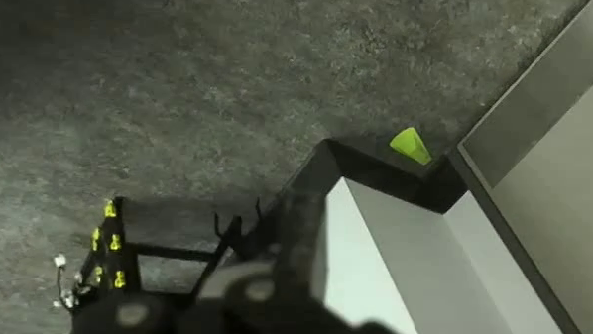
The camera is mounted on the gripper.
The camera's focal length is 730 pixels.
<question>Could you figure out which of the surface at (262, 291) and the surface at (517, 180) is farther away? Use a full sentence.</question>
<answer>Comparing how far the surface at (262, 291) and the surface at (517, 180) are from the camera, the farther is the surface at (517, 180).</answer>
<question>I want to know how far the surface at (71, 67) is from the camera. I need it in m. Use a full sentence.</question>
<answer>The surface at (71, 67) lies at roughly 1.41 m from the camera.</answer>
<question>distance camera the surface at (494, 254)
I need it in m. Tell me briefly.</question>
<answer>The depth of the surface at (494, 254) is 1.61 m.</answer>
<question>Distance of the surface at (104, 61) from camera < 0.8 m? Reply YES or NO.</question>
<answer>NO</answer>
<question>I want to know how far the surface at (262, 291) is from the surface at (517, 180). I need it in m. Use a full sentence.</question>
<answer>In the real scene, the surface at (262, 291) and the surface at (517, 180) are separated by 1.65 m, point to point.</answer>
